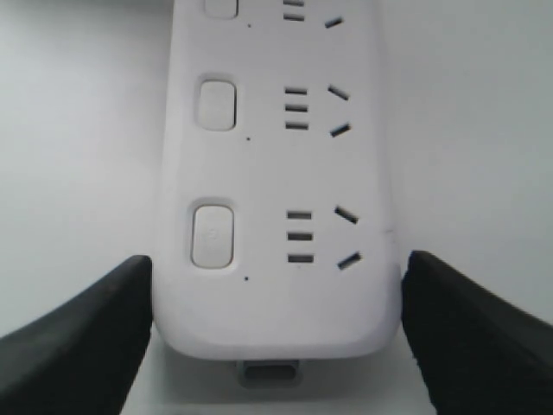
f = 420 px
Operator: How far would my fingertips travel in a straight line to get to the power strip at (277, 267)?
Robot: 10 mm
